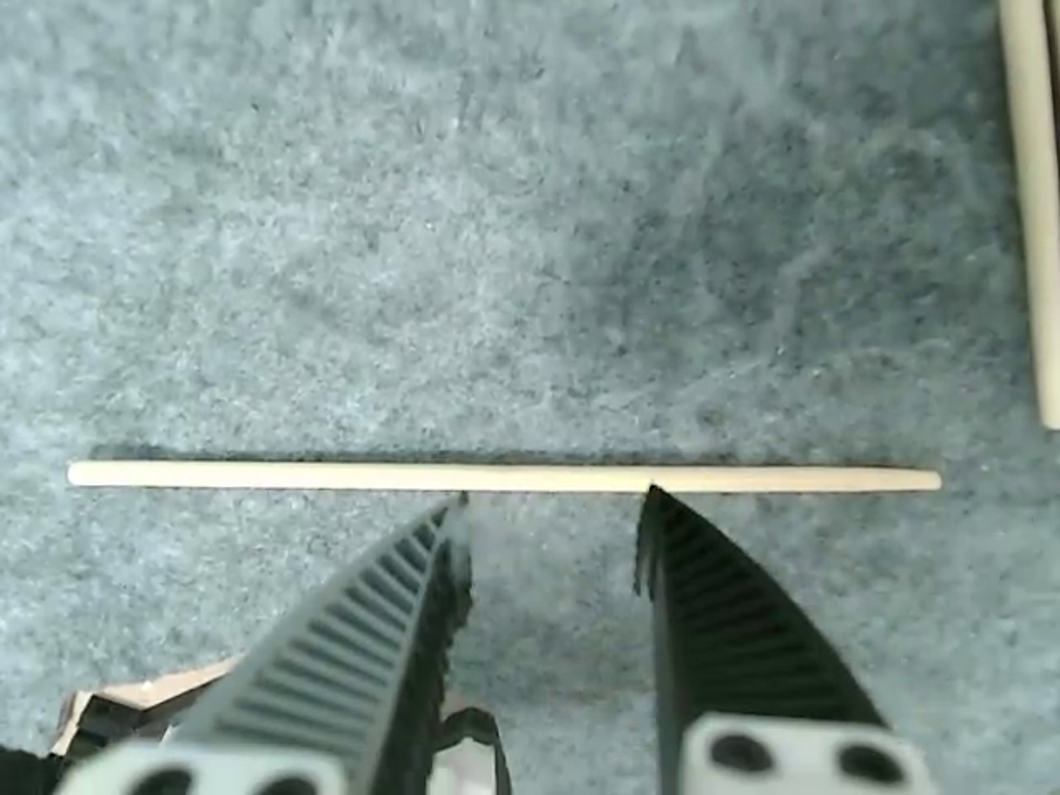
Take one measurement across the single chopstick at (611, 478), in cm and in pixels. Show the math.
Physical span ≈ 20.0 cm
Edges: (68, 474), (941, 481)
Apparent span = √((941 − 68)² + (481 − 474)²) = 873 px
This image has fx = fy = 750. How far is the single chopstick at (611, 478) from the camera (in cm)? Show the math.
Depth = focal length × physical span / apparent span = 750 × 20.0 / 873 = 17.2 cm
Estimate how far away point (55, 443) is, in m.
0.169
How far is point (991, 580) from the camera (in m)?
0.189
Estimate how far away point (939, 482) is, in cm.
17.3
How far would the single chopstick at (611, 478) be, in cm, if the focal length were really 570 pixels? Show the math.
Depth = focal length × physical span / apparent span = 570 × 20.0 / 873 = 13.1 cm
